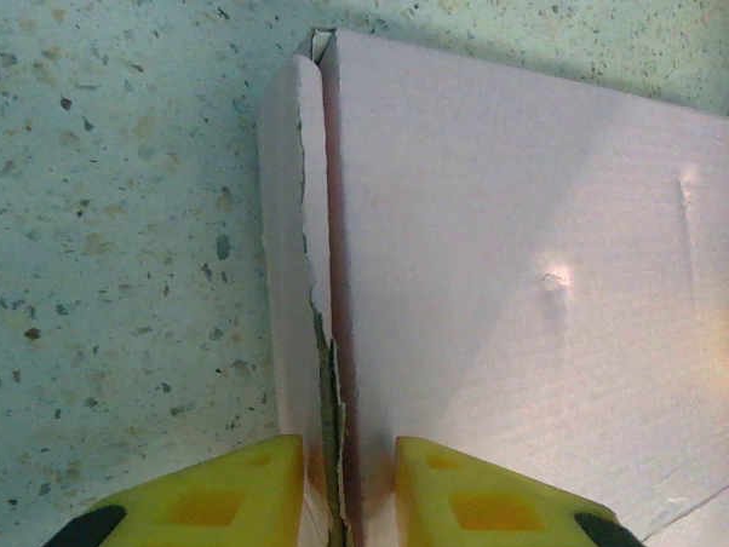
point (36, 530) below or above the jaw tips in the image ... below
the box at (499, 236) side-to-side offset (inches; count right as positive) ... +1.4
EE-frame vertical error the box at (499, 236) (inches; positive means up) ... +1.3
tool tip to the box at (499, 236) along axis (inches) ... 1.4
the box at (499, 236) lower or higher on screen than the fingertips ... higher
